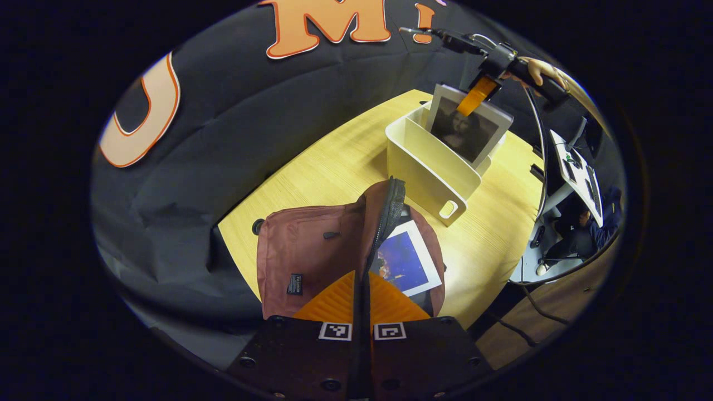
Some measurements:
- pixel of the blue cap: No blue cap in this image.
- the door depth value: Not visible.
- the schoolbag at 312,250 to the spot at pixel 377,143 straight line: 44.8 cm.
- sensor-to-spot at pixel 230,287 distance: 40.9 cm.
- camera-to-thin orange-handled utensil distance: No thin orange-handled utensil in this image.
